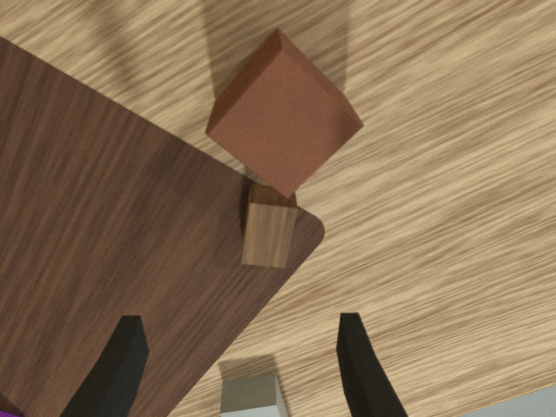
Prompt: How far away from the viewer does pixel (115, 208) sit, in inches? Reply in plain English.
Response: The z-distance from the camera to pixel (115, 208) is 7.9 inches.

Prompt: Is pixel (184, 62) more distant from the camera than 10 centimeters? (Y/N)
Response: Y

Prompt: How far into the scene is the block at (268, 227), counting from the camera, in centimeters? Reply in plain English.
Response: The block at (268, 227) is at a depth of 18.8 centimeters.

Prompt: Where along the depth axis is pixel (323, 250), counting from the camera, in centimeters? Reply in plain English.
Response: Measured from the camera, pixel (323, 250) is 22.1 centimeters away.

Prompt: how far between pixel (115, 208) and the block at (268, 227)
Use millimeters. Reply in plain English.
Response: The actual distance between pixel (115, 208) and the block at (268, 227) is close to 78 millimeters.

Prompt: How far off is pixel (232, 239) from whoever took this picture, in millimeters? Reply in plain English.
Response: Looking through the camera, pixel (232, 239) is about 214 millimeters away.

